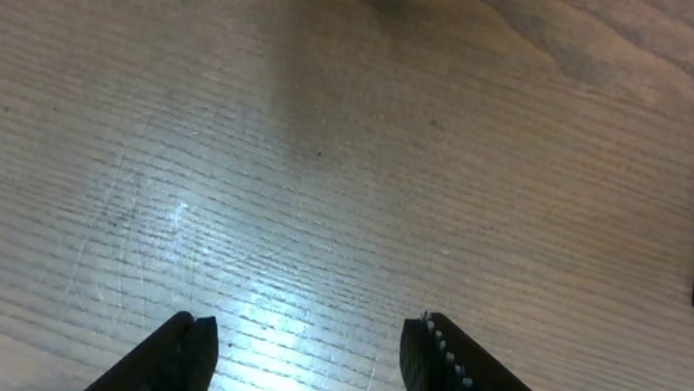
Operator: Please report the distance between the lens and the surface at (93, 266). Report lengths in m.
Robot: 0.181m.
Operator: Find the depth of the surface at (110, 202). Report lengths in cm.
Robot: 17.5cm.
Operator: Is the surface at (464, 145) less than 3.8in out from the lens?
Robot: No.
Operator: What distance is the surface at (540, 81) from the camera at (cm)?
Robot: 18.3cm.
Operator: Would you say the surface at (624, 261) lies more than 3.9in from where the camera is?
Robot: Yes.
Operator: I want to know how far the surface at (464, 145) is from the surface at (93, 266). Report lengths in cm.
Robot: 16.0cm.
